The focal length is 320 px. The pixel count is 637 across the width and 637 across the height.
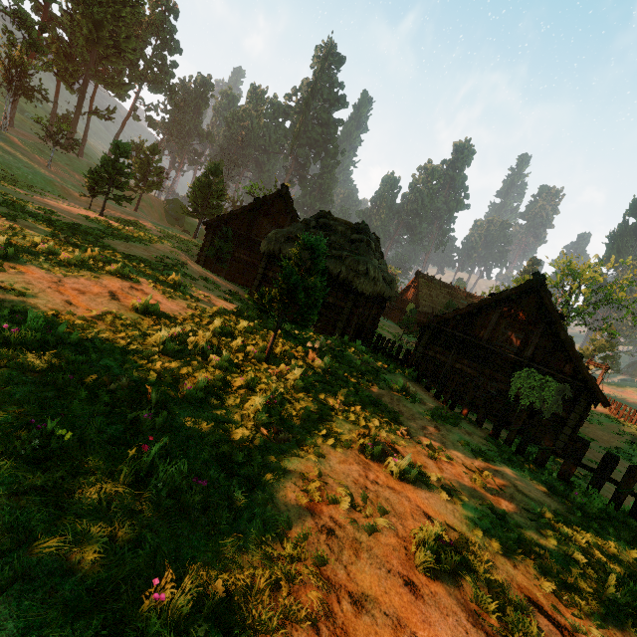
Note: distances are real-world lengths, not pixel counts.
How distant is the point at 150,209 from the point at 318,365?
5231 cm

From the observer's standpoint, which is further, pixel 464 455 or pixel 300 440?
pixel 464 455

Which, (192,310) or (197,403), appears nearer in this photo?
(197,403)

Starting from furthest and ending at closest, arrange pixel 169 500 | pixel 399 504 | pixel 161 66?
pixel 161 66 > pixel 399 504 > pixel 169 500

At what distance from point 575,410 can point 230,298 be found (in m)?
17.2

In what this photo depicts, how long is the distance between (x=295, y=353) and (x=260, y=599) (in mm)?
7476

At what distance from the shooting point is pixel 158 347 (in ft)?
22.1

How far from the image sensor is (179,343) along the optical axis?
7207mm

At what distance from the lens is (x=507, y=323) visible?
1712 centimetres

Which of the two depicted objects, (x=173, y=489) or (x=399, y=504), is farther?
(x=399, y=504)

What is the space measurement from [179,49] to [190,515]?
74812 mm

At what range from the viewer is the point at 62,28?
4134 centimetres

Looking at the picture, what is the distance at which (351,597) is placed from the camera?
3.17 m

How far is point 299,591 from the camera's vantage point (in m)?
3.03

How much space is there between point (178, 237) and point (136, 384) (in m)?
32.1

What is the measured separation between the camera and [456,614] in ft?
11.3

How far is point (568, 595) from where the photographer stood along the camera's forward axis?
4.30 metres

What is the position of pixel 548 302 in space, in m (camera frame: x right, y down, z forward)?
(11.39, -0.81, 15.75)

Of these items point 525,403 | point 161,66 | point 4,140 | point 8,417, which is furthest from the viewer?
point 161,66

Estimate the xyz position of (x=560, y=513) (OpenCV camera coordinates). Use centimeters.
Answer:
(481, 386, 632)

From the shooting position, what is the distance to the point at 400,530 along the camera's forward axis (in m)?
4.35

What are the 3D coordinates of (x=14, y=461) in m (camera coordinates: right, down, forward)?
(-3.04, 1.43, 3.19)

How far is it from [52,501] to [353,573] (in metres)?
3.05
